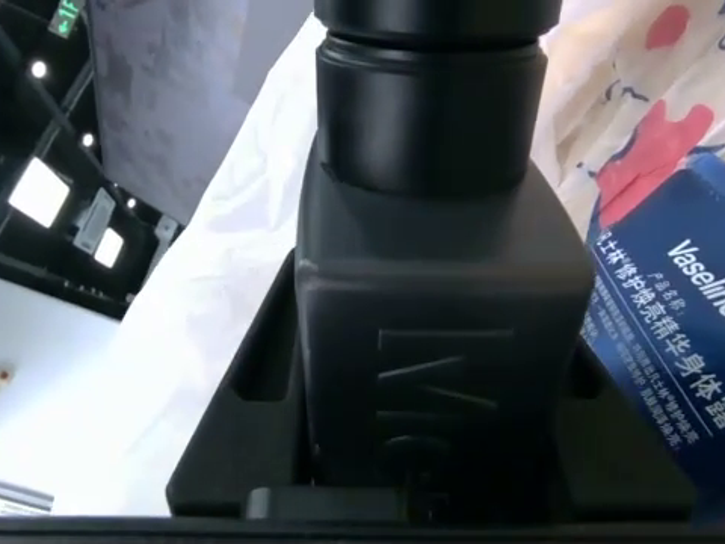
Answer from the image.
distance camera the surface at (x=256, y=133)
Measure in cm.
20.3 centimetres.
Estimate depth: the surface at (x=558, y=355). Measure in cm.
6.4 centimetres.
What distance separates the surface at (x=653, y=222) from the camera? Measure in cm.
13.9 centimetres.
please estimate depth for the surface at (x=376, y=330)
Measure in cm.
6.1 centimetres.
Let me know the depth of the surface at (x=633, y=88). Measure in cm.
18.9 centimetres.
